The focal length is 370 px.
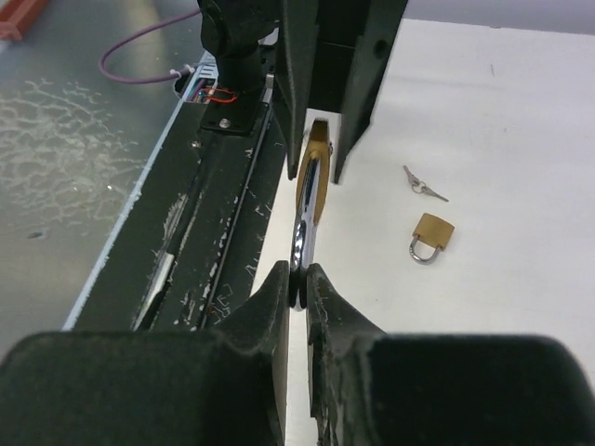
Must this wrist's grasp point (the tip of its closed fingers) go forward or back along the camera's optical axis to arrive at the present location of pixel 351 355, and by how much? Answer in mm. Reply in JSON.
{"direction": "back", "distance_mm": 108}

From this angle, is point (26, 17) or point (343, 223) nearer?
point (343, 223)

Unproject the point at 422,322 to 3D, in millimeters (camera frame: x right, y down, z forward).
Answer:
(120, 94, 357)

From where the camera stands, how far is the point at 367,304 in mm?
368

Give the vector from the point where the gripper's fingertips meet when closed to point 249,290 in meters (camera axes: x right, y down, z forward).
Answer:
(-0.055, 0.050, 0.245)

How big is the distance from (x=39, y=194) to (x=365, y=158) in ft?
1.34

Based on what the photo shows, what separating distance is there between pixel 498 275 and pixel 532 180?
0.15 metres

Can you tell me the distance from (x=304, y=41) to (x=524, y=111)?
45.0 cm

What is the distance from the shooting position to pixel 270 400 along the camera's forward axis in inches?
3.03

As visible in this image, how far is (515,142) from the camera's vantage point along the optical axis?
0.48 m

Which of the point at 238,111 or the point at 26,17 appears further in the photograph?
the point at 26,17

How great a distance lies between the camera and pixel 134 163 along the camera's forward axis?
0.47 meters

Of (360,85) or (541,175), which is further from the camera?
(541,175)

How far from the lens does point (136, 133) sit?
49.5cm

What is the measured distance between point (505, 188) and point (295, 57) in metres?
0.35

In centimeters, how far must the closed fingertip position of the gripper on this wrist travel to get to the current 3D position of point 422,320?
25.3

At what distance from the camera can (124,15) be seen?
0.65m

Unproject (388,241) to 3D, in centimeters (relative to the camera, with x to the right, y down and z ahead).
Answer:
(9.7, 1.5, 40.6)

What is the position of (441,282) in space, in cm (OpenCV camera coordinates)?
(14.7, 5.7, 38.0)

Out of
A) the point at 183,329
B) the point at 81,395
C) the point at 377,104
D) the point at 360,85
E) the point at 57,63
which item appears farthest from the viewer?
the point at 57,63

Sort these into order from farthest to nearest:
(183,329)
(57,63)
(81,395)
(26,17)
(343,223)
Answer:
(26,17)
(57,63)
(343,223)
(183,329)
(81,395)

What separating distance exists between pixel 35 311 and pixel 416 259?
0.40 m

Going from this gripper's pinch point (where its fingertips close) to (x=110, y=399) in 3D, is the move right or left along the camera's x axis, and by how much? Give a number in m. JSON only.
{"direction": "left", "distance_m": 0.016}

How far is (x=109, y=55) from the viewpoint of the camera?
590mm

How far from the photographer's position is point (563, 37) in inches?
24.12

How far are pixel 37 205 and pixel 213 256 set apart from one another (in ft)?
0.76

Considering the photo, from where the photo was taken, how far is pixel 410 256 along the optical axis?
395 millimetres
